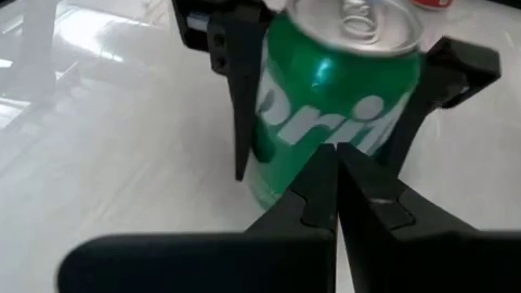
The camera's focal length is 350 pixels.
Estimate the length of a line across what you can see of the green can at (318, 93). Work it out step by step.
True size ≈ 5.8 cm
Endpoints: (259, 85), (404, 105)
Apparent size = √((404 − 259)² + (105 − 85)²) = 146 px
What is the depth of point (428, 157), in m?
0.257
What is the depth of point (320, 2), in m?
0.132
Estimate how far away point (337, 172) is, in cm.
8.5
